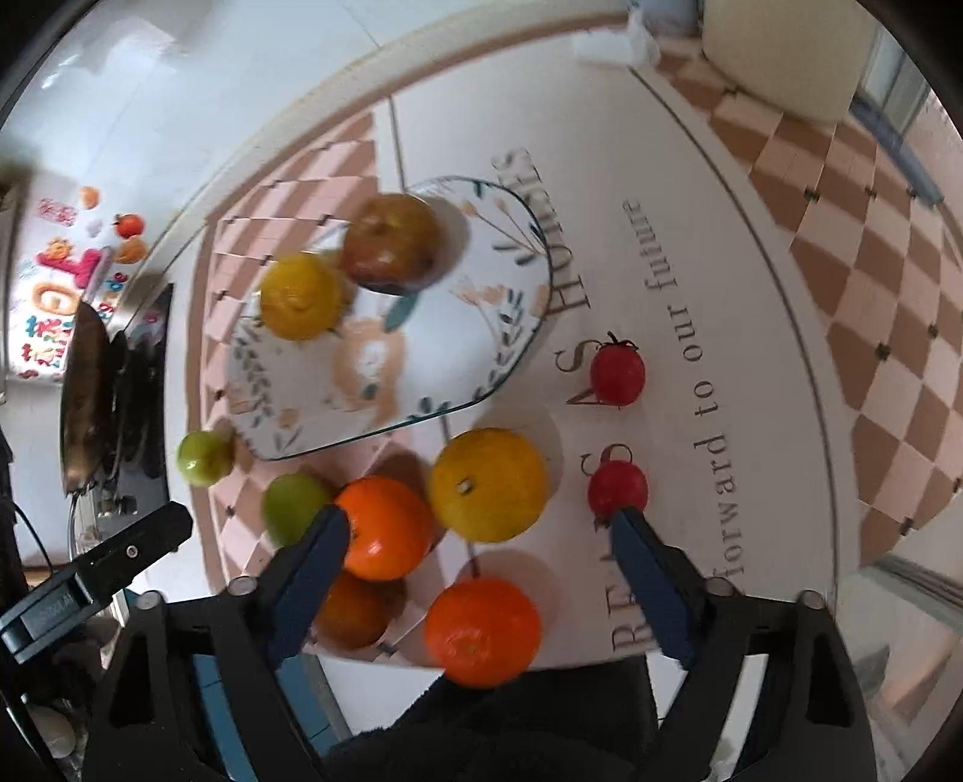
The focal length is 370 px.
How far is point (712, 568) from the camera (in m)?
0.16
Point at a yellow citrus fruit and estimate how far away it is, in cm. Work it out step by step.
Pixel: (489, 479)
Edge pixels: (429, 485), (548, 485)
Span in pixels = 548 - 429 = 119 px
True span: about 5.6 cm
Distance from the camera = focal length * true span / span in pixels = 370 * 5.6 / 119 = 17.4 cm
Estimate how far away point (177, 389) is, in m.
0.36
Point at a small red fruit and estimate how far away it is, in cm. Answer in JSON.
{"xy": [617, 373], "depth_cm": 17.2}
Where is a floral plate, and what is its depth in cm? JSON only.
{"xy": [402, 360], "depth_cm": 23.1}
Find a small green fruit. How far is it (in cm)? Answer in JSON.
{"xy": [292, 500], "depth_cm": 21.1}
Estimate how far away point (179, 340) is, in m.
0.38
